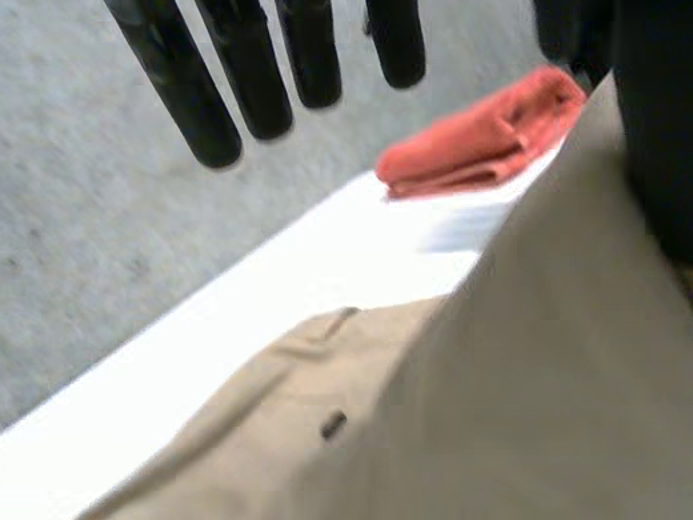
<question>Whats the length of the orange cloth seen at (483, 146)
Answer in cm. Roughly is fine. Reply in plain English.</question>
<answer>In the real world, the longest dimension of the orange cloth seen at (483, 146) is about 27 centimetres.</answer>
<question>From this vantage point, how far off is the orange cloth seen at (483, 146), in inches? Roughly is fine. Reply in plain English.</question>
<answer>In this image, the depth of the orange cloth seen at (483, 146) is roughly 22 inches.</answer>
